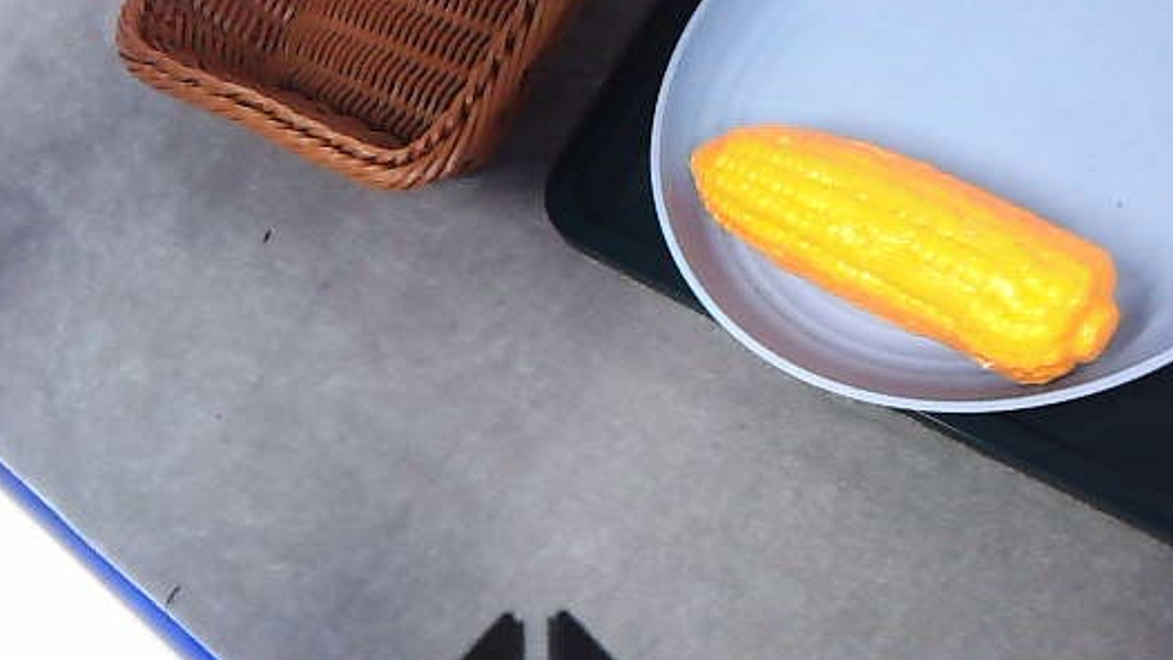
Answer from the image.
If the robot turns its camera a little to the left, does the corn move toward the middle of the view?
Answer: no
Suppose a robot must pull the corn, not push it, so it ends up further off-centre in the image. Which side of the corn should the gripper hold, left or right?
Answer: right
